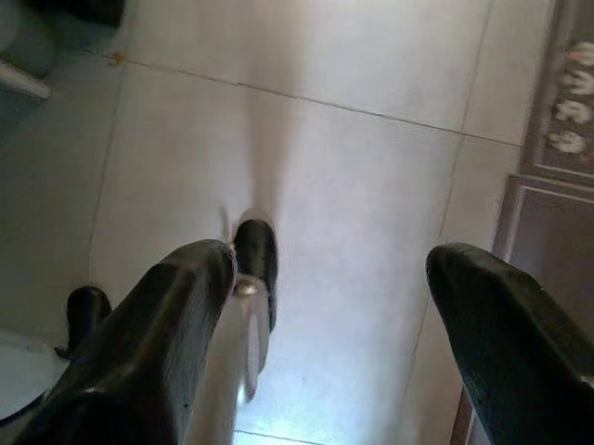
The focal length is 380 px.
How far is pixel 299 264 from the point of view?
0.646m

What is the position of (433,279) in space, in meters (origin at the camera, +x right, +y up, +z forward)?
(0.037, -0.016, 0.102)

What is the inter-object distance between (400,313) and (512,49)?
49.0 centimetres

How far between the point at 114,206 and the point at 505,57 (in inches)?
27.76

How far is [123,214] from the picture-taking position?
0.627 meters

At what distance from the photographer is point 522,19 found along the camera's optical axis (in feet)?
2.064

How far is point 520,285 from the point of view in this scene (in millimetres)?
71

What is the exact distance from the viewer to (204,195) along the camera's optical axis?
62.8 centimetres

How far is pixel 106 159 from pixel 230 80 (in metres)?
0.246

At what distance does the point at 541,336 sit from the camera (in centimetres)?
6.2

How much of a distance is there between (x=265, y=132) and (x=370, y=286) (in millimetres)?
320

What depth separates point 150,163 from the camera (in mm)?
622

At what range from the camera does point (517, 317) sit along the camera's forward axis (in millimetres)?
66

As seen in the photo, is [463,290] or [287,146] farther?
[287,146]

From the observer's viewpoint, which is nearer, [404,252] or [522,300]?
[522,300]

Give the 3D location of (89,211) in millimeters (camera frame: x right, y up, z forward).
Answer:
(-352, 13, 625)

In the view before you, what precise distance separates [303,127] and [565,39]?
1.535 ft

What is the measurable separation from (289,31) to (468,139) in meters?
0.352

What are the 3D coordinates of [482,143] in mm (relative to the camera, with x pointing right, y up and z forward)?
(312, 131, 638)

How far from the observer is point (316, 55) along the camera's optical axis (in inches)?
24.35
